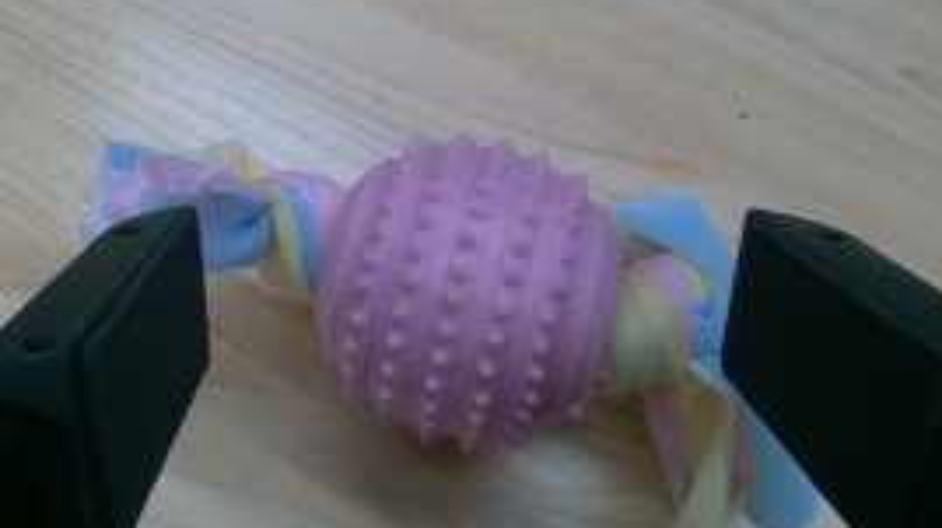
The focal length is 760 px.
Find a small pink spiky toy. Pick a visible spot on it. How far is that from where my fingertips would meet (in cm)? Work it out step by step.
Where the fingertips would meet: at (465, 274), depth: about 11.2 cm
Small pink spiky toy: at (513, 305), depth: about 11.5 cm
Forward = object depth - fingertip depth = 11.5 - 11.2 = 0.3 cm
Right of the fingertips: about 0.7 cm
Down from the fingertips: about 0.5 cm
Total distance = sqrt(forward^2 + right^2 + down^2) = sqrt(0.3^2 + 0.7^2 + 0.5^2) = 0.9 cm
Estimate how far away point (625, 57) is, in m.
0.204
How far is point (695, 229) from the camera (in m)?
0.167
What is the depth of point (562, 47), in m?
0.204
